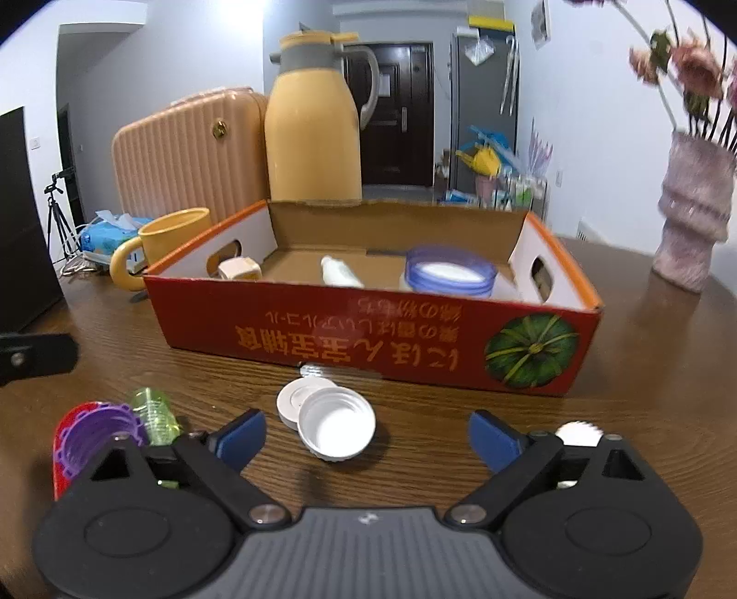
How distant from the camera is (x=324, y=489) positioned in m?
0.16

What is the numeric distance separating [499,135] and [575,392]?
8.457ft

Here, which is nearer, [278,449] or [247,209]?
[278,449]

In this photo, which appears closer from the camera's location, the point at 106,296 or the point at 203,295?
the point at 203,295

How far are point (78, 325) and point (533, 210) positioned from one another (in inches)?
80.32

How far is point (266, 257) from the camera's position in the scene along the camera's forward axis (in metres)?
0.42

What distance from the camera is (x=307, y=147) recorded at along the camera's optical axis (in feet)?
1.34

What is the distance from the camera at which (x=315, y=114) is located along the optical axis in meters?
0.39

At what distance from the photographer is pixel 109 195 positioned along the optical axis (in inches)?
109.48

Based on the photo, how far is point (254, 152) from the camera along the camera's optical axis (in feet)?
1.41

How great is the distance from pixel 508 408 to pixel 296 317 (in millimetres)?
148

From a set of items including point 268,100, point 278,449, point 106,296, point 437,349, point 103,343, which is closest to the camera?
point 278,449

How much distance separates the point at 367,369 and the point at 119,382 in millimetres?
209

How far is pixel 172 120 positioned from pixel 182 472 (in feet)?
1.78

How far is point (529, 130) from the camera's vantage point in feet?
6.36

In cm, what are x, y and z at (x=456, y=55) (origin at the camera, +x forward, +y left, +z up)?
(206.0, -71.3, 227.5)

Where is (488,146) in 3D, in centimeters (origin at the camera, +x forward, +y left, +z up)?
(218.1, -88.2, 138.9)

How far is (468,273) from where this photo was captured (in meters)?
0.23

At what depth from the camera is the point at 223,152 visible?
418mm

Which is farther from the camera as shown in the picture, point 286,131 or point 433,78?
point 433,78

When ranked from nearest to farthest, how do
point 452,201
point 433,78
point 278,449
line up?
point 278,449
point 452,201
point 433,78

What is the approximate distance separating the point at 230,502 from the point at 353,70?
5014mm

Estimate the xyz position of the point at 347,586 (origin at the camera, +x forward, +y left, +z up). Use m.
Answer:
(0.039, 0.003, -0.036)
